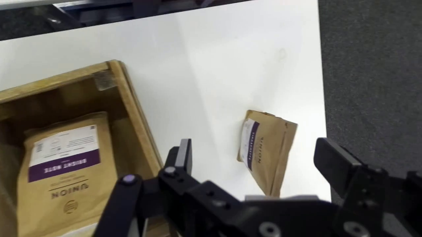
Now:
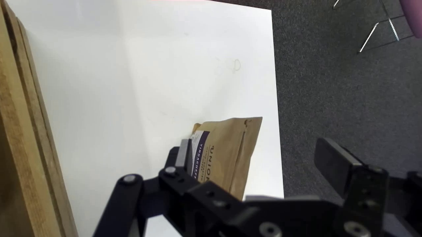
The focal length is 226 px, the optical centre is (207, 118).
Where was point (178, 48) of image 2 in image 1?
[230, 51]
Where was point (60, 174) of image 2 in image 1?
[159, 156]
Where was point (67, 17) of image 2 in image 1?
[148, 46]
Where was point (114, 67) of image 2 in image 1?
[183, 77]
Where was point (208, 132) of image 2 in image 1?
[258, 123]
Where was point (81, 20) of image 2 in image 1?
[157, 46]
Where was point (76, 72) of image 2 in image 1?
[159, 85]
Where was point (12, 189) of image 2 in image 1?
[135, 166]
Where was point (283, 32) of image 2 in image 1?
out of view
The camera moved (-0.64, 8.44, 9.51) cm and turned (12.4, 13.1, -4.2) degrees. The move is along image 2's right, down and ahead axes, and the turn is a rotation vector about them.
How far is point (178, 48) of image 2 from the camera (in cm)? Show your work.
Same point in image 1: (230, 51)
Lens distortion: small
Corrected for the turn = (230, 51) rotated by (-12.4, -13.1, 4.2) degrees = (181, 102)
Shift in y = 102 − 48 = 54 px
Pixels from centre = 102 − 118 = -16 px
Depth = (focal length × move down − pixels from centre × move ahead) / shift = (226 × 8.44 − (-16) × 9.51) / 54 = (1907.44 − (-152.16)) / 54 = 2059.6 / 54 = 38.1 cm
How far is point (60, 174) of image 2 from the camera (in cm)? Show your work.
Same point in image 1: (159, 156)
Lens distortion: small
Corrected for the turn = (159, 156) rotated by (-12.4, -13.1, 4.2) degrees = (91, 209)
Shift in y = 209 − 174 = 35 px
Pixels from centre = 209 − 118 = 91 px
Depth = (focal length × move down − pixels from centre × move ahead) / shift = (226 × 8.44 − 91 × 9.51) / 35 = (1907.44 − 865.41) / 35 = 1042.03 / 35 = 29.8 cm
